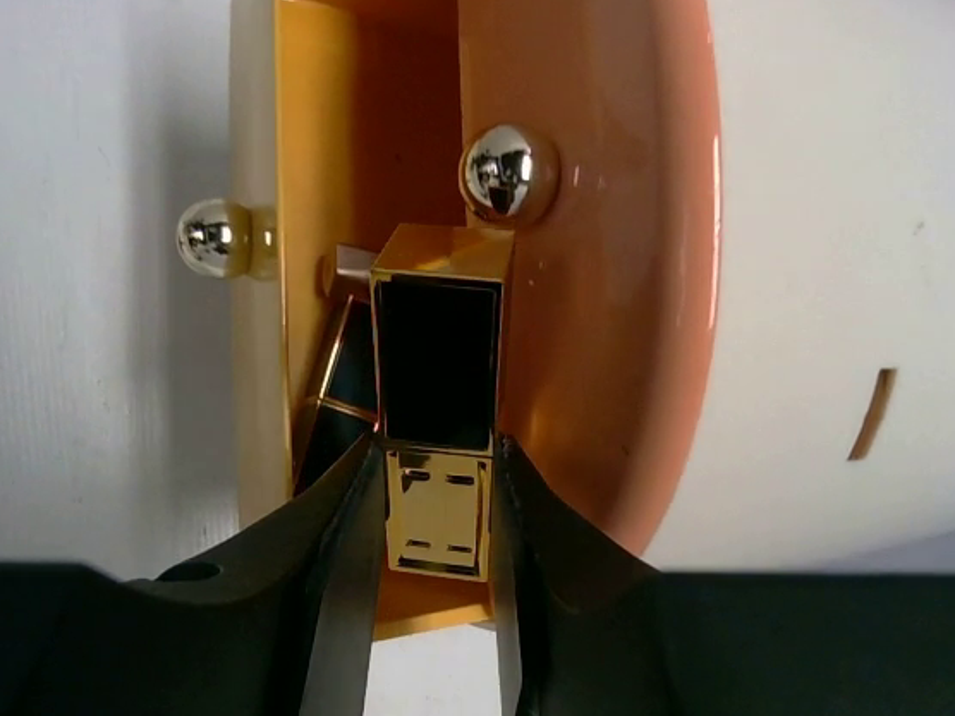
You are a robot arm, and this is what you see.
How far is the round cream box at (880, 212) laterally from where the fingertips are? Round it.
right by 9 centimeters
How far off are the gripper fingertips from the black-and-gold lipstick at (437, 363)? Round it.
3 centimeters
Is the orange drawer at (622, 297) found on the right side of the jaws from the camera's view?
yes
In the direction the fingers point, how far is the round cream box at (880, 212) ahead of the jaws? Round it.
3 centimeters
